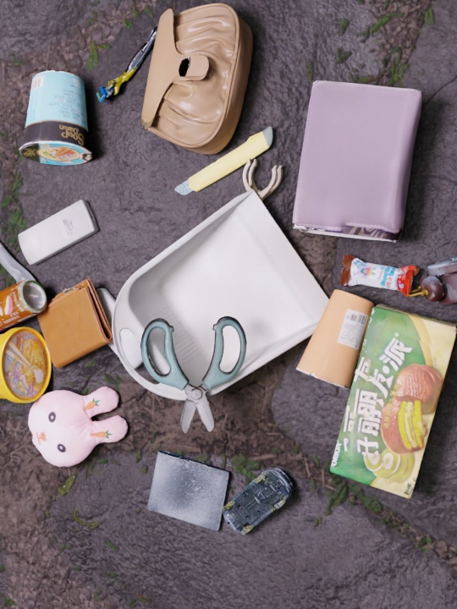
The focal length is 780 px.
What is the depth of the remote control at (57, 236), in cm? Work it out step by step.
Edge pixels: (21, 251), (92, 213)
Physical span across the view ≈ 12.8 cm
Span in pixels = √((92 - 21)² + (251 - 213)²) = 81 px
Depth = focal length × physical span / span in pixels = 780 × 12.8 / 81 = 123.3 cm
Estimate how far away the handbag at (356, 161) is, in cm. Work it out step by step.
Edge pixels: (368, 85), (344, 237)
Physical span across the view ≈ 20.5 cm
Span in pixels = √((368 - 344)² + (237 - 85)²) = 154 px
Depth = focal length × physical span / span in pixels = 780 × 20.5 / 154 = 103.8 cm
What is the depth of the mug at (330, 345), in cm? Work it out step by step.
Edge pixels: (354, 294), (322, 380)
Physical span across the view ≈ 12.6 cm
Span in pixels = √((354 - 322)² + (380 - 294)²) = 92 px
Depth = focal length × physical span / span in pixels = 780 × 12.6 / 92 = 106.8 cm
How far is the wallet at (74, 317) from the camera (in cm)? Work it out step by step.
Edge pixels: (44, 337), (104, 308)
Physical span across the view ≈ 10.5 cm
Span in pixels = √((104 - 44)² + (337 - 308)²) = 67 px
Depth = focal length × physical span / span in pixels = 780 × 10.5 / 67 = 122.2 cm
